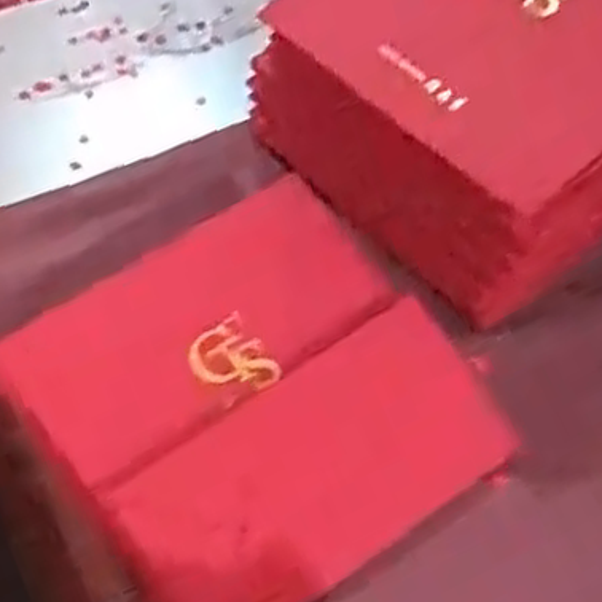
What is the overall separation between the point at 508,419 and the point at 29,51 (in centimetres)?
29.2

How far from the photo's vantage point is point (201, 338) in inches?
15.79

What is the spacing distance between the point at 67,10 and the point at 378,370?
10.67 inches

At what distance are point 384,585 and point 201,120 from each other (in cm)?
24.3

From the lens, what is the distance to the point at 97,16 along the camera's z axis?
55.2 centimetres

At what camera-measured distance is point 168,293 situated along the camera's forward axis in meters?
0.409

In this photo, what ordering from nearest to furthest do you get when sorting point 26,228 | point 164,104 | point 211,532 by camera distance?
point 211,532 → point 26,228 → point 164,104

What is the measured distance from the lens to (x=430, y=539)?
386mm

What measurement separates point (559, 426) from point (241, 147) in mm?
186

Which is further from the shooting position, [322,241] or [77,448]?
[322,241]

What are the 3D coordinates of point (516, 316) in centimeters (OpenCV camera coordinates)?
(8.5, 0.6, 43.4)

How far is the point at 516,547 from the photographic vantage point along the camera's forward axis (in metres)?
0.387

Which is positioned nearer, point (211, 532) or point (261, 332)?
point (211, 532)

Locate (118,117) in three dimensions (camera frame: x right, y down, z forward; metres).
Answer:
(-0.085, -0.085, 0.512)

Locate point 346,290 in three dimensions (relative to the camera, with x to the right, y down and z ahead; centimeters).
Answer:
(1.7, -0.4, 41.9)

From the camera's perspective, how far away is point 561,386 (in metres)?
0.422

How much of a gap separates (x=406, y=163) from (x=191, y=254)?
0.089 meters

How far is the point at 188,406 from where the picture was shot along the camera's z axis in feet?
1.268

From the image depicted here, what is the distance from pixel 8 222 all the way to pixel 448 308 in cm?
19.1

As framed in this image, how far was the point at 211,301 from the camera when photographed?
40.9 cm

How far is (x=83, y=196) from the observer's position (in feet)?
1.547

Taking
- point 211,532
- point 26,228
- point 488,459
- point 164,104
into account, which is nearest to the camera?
point 211,532
